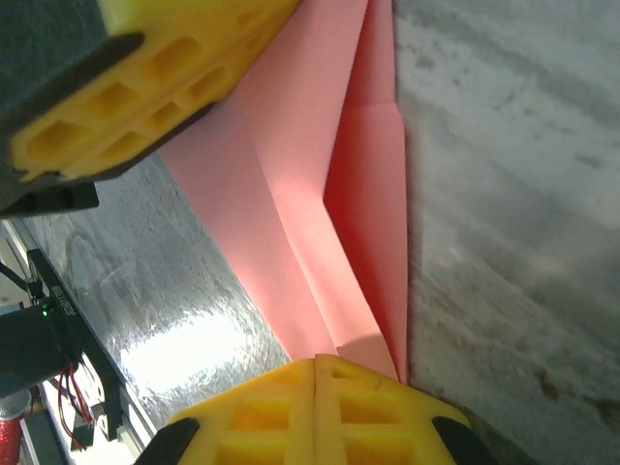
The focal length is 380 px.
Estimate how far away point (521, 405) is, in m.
0.062
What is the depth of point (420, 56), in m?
0.061
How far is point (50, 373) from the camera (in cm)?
29.7
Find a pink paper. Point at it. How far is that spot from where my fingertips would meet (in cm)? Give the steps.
Where the fingertips would meet: pixel (315, 376), depth ≈ 9.3 cm
Pink paper: pixel (289, 173), depth ≈ 8.7 cm
Forward = object depth - fingertip depth = 8.7 - 9.3 = -0.6 cm
Right of the fingertips ≈ -0.6 cm
Down from the fingertips ≈ -4.9 cm
Straight-line distance = sqrt(forward^2 + right^2 + down^2) = sqrt((-0.6)^2 + (-0.6)^2 + (-4.9)^2) = 5.0 cm
